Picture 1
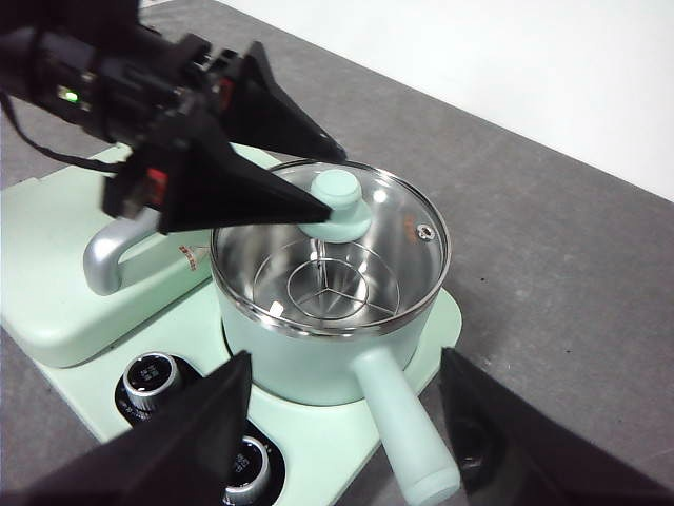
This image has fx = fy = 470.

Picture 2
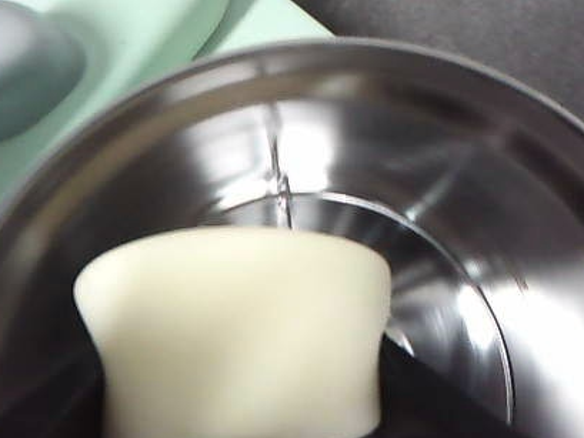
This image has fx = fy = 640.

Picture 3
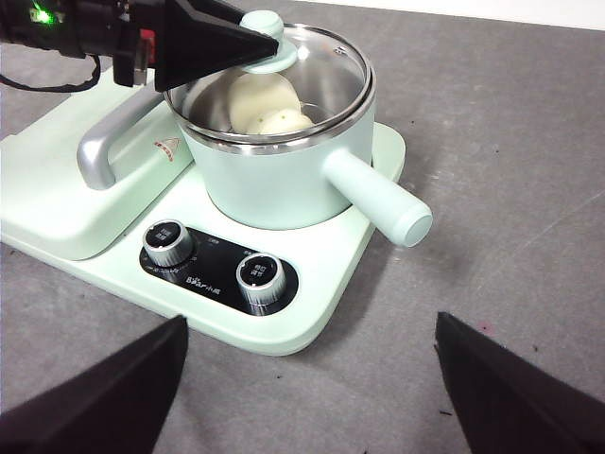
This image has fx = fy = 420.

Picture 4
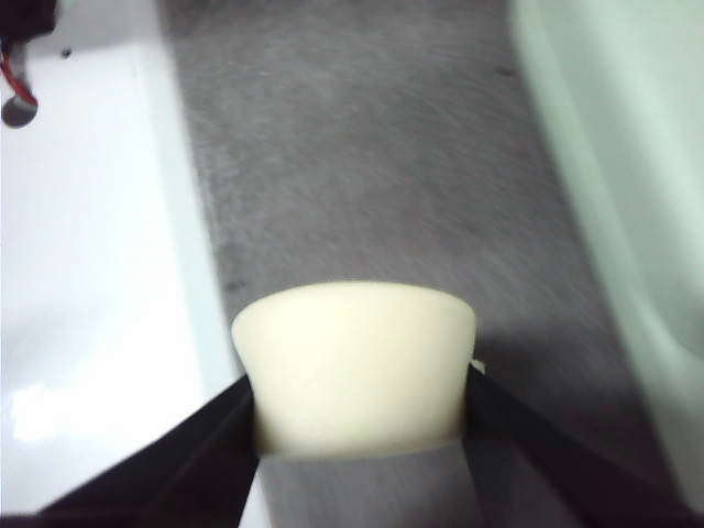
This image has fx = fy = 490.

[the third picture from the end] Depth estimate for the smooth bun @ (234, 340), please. 10.3cm
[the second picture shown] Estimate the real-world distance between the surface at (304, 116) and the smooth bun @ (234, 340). 7.3cm
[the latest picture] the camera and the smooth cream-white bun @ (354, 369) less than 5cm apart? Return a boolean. false
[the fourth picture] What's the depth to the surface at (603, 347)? 19.5cm
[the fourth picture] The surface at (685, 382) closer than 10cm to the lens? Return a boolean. false
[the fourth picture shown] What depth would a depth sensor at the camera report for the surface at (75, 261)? 23.1cm
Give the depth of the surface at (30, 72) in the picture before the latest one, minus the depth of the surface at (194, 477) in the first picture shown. 60.4cm
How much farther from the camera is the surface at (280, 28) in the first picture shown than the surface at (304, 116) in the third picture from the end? 73.6cm
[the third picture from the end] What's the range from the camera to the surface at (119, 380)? 10.0cm
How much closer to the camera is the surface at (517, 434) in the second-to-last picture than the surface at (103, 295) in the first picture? 24.7cm
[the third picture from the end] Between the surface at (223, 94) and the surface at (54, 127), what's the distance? 6.6cm
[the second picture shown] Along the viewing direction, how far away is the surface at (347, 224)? 16.8cm
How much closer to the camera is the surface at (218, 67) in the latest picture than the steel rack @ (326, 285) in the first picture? 10.7cm
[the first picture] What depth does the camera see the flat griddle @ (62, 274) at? 34.0cm
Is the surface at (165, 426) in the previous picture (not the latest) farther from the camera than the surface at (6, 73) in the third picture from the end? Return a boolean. true
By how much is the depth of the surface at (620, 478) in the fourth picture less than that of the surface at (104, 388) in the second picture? 2.9cm
